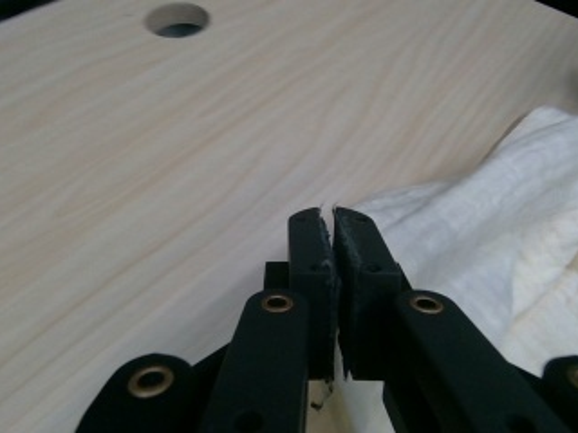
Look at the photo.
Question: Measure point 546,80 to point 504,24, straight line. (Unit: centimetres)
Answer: Just about 7 centimetres.

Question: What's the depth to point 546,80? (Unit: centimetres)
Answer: 29 centimetres.

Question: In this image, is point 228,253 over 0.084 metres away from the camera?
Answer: yes

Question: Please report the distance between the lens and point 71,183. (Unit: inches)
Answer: Looks like 8 inches.

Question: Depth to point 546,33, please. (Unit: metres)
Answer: I'd estimate 0.32 metres.

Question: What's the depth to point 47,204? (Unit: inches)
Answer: Somewhere near 8 inches.

